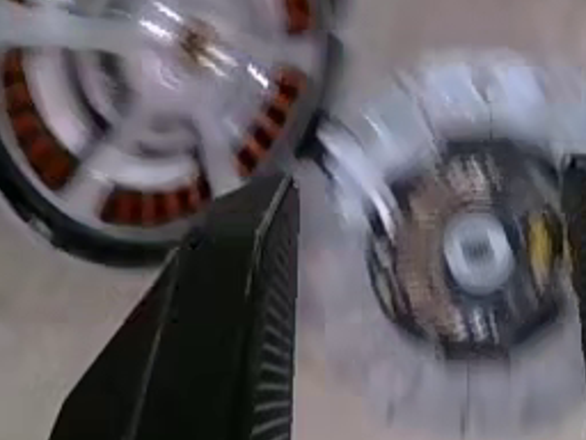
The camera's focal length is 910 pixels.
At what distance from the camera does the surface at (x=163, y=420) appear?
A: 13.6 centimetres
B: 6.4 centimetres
B
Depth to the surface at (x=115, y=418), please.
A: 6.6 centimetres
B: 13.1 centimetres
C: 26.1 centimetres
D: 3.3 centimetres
A
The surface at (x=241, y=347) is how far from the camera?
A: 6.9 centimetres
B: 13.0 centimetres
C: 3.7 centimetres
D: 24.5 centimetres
A
